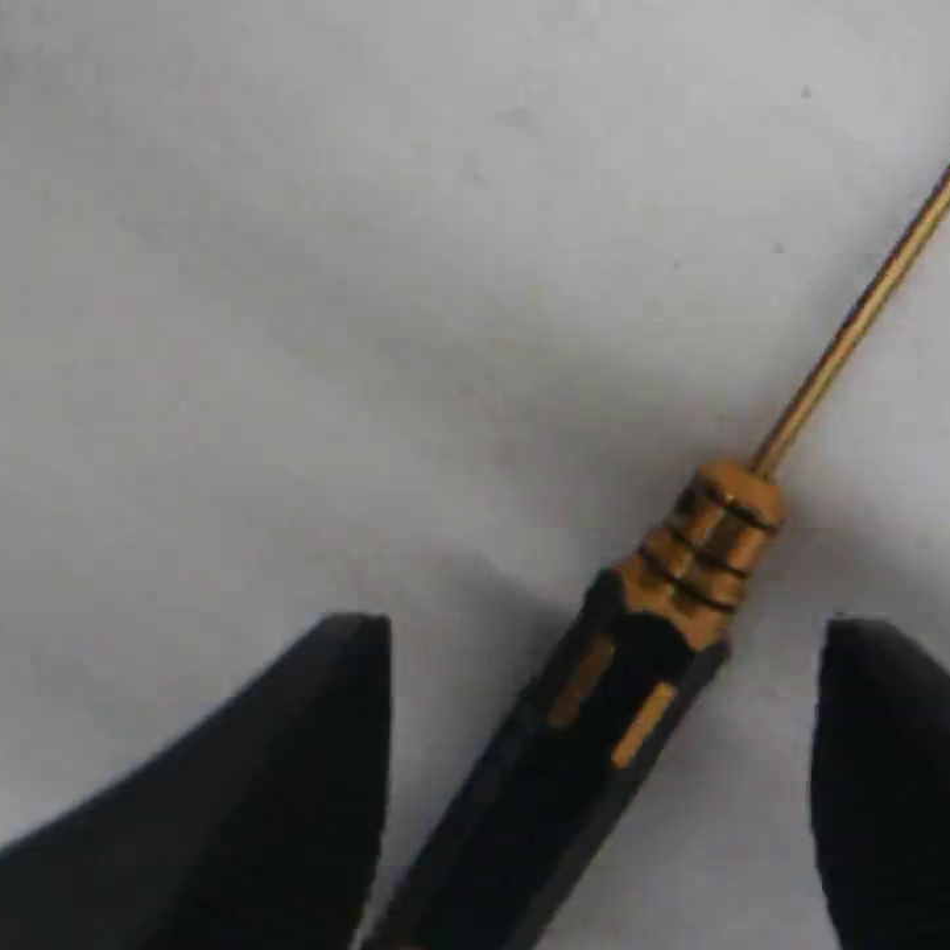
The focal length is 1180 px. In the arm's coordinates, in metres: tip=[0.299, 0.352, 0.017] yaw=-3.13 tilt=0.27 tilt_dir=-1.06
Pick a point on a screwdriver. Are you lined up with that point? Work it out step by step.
Screwdriver: at (645, 660)
Spot straight below the gripper: (621, 645)
Gap right in the picture ~ 0.002 m
Gap up in the picture ~ -0.001 m
Picture right, in the arm's axes = (cos(yaw), sin(yaw)) = (cos(-3.13), sin(-3.13)) = (-1.000, -0.012)
Picture up, in the arm's axes = (-sin(yaw), cos(yaw)) = (0.012, -1.000)
Move = gap right * picture right + gap up * picture up = 0.002 * (-1.000, -0.012) + (-0.001) * (0.012, -1.000) = (-0.002, 0.001) m
Target = tip + move = (0.299, 0.352) + (-0.002, 0.001) = (0.297, 0.353) m
Length of the move = sqrt((-0.002)**2 + 0.001**2) = 0.002 m
Lined up (within 0.02 m)? 0.002 < 0.02, so yes
